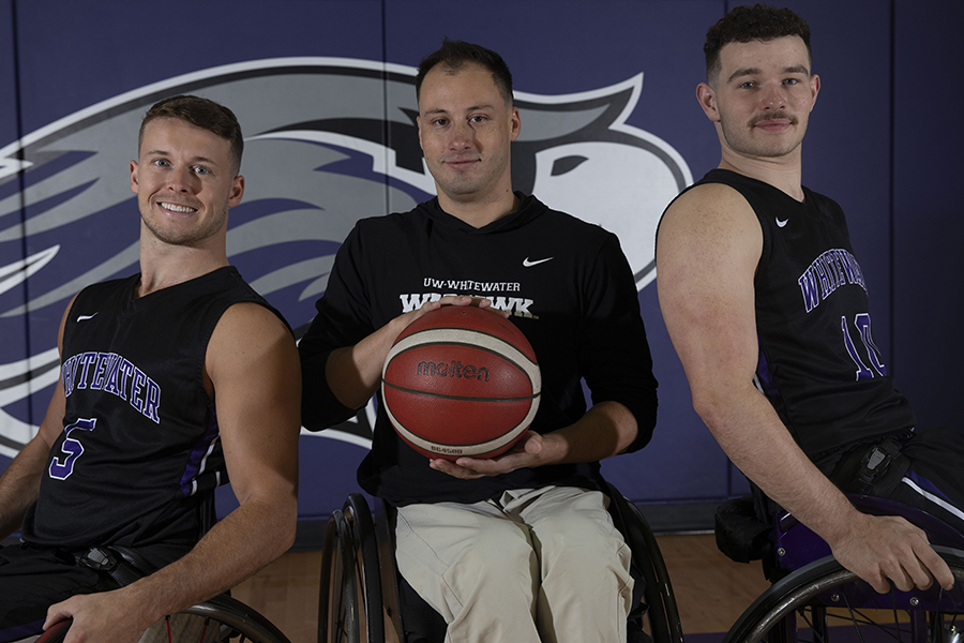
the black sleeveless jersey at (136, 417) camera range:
160.3 centimeters
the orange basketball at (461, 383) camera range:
150.7 centimeters
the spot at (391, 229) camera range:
187.3 centimeters
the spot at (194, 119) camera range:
174.7 centimeters
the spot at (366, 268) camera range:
184.8 centimeters
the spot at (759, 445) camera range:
151.8 centimeters
